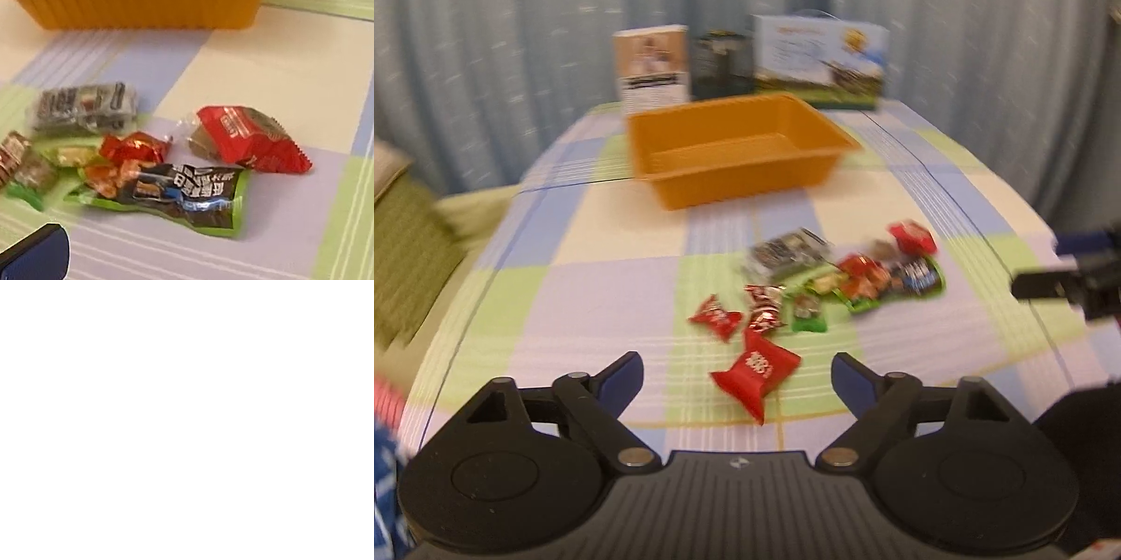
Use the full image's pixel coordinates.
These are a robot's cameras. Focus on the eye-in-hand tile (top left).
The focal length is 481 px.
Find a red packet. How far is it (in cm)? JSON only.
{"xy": [250, 139], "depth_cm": 28.0}
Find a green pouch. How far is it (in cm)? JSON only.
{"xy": [186, 190], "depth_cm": 28.3}
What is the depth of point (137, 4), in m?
0.412
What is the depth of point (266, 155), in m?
0.293
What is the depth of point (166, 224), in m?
0.286
